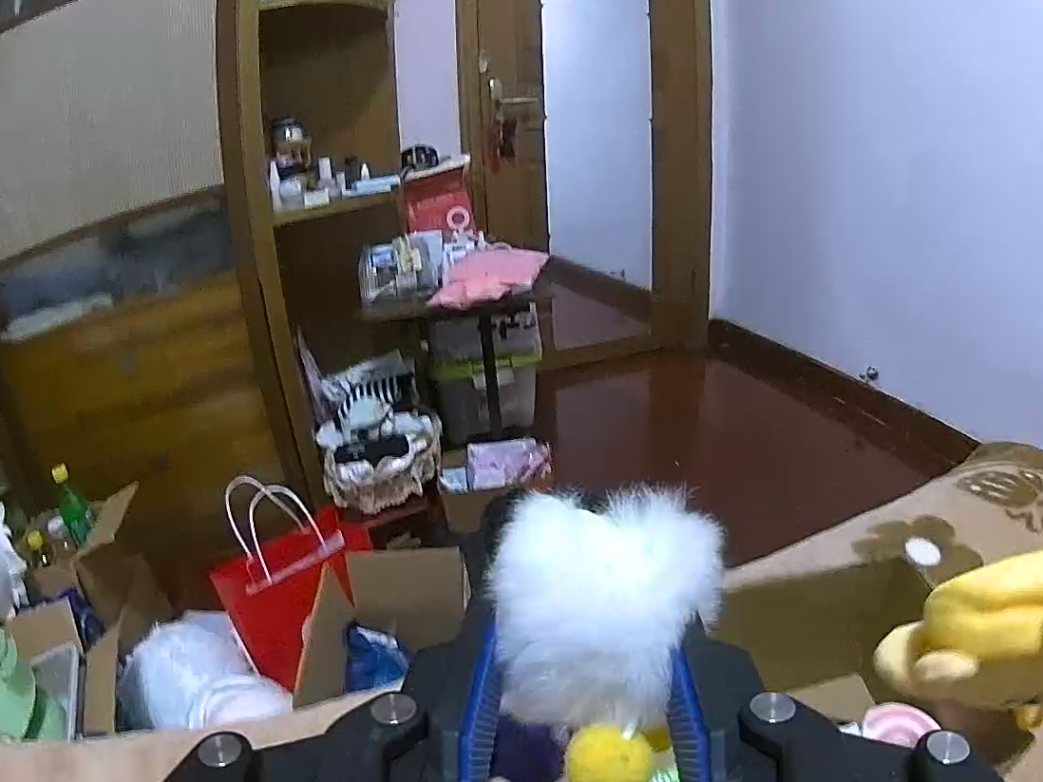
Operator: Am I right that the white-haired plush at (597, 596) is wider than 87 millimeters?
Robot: no
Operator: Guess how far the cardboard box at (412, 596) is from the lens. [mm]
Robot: 753 millimeters
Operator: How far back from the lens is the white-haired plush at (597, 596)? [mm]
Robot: 88 millimeters
